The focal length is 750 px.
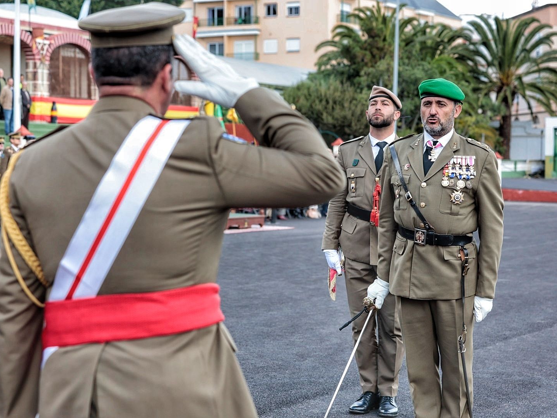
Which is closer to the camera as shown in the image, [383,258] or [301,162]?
[301,162]

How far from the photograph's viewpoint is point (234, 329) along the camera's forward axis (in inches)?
289

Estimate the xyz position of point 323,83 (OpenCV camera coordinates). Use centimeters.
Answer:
(202, -565, 3406)

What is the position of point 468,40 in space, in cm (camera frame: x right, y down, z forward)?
(995, -884, 3955)

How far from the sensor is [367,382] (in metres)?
5.34

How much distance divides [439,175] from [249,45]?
62800 millimetres

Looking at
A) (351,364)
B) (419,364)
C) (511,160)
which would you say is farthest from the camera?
(511,160)

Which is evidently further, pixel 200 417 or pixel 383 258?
pixel 383 258

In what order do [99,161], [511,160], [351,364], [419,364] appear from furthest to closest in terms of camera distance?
[511,160]
[351,364]
[419,364]
[99,161]

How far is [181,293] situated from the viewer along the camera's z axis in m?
2.01

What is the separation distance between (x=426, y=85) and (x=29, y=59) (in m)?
26.0

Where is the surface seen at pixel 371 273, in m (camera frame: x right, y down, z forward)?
(0.68, 0.47, 5.51)

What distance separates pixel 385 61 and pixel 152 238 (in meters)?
32.4

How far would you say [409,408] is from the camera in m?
5.33

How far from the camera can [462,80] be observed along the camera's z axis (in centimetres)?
3764

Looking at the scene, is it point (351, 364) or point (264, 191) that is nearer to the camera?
point (264, 191)

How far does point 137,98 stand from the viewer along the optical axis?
2.08 m

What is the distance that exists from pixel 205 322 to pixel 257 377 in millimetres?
3895

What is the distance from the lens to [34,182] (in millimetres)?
2048

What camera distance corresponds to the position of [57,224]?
201cm

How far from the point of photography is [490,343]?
705 cm

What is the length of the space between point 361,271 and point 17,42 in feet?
71.0

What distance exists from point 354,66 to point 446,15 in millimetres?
46976
